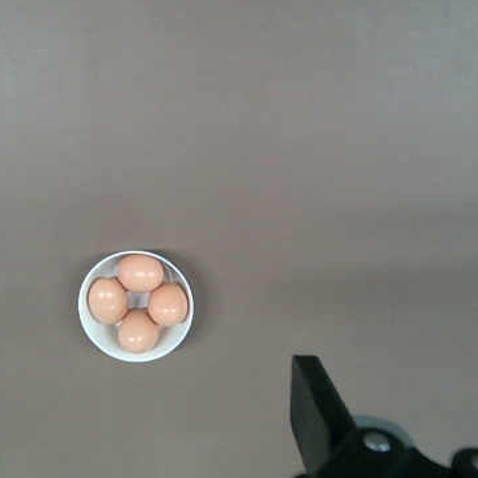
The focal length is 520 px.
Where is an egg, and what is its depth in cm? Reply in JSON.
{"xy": [138, 329], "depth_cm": 52.6}
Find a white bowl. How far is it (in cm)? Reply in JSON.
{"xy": [102, 335], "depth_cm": 54.4}
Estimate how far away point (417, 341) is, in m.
0.571
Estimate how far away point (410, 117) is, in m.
0.543
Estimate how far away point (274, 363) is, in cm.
58.1
